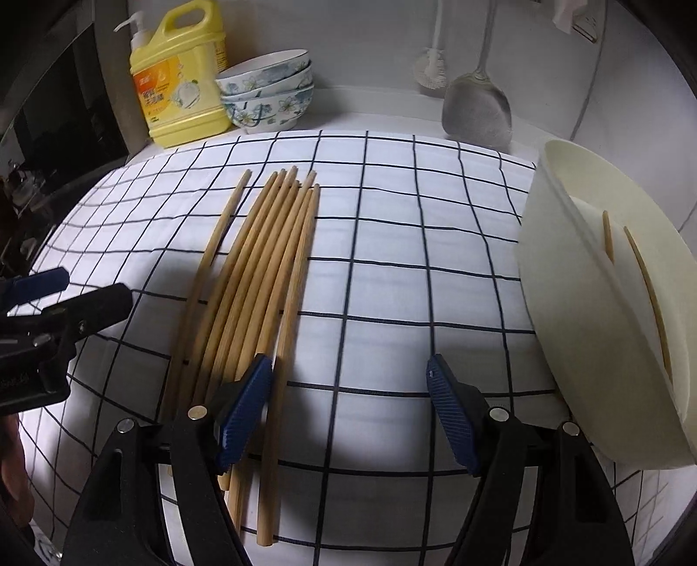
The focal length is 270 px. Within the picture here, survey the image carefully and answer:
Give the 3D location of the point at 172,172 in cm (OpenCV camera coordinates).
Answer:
(-19.9, -14.0, 22.8)

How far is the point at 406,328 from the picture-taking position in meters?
0.14

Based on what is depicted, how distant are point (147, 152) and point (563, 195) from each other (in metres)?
0.52

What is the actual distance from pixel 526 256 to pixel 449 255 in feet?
0.17

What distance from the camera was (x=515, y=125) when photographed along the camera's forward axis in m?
0.30

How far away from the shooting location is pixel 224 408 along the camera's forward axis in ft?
0.25

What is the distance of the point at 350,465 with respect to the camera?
0.10 m

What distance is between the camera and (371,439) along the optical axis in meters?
0.11

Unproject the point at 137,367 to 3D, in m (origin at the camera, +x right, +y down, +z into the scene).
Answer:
(-0.126, 0.041, 0.118)

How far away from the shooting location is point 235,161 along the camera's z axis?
0.23 meters

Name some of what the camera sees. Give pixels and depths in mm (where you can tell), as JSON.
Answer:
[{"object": "white brush", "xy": [431, 69]}, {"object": "checked cloth", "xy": [391, 244], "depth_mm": 172}, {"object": "chopsticks", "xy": [261, 270], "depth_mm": 155}, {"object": "hanging metal spatula", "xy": [476, 109], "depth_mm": 230}, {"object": "cream holder", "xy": [566, 270], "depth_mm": 93}]

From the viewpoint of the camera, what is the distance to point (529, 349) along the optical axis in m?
0.13

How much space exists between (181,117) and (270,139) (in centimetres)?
16.2

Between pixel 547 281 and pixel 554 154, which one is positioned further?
pixel 554 154

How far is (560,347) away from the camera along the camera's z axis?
0.341 ft

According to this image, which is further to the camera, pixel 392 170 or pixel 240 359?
pixel 392 170

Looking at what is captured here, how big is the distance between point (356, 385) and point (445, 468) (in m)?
0.06

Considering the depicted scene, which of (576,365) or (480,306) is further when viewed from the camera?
(480,306)
